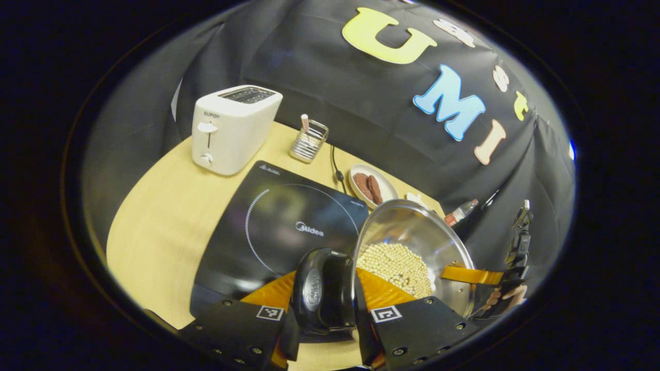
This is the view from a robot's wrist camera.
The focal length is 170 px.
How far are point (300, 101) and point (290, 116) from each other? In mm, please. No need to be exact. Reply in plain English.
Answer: Roughly 70 mm in a straight line.
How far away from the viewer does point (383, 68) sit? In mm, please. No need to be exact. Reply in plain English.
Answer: Roughly 341 mm from the viewpoint.
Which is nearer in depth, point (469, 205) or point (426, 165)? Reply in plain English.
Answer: Point (469, 205) is closer.
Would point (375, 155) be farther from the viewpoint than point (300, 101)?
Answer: yes
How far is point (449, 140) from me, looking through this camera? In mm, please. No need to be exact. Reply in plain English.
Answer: Maybe 504 mm.
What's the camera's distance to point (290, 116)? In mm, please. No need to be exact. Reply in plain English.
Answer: 493 mm.
